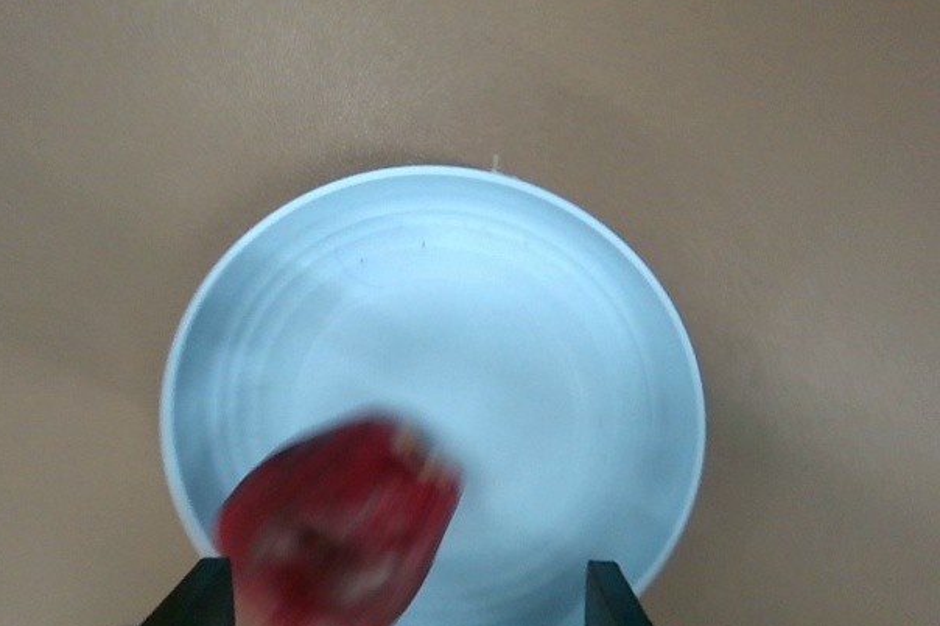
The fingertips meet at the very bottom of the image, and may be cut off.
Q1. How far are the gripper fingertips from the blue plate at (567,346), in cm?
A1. 11.5 cm.

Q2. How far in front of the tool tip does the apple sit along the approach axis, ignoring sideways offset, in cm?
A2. 2.0 cm.

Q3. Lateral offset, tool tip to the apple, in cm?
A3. Left 2.1 cm.

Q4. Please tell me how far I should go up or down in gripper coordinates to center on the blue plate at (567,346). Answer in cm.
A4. Up 6.4 cm.

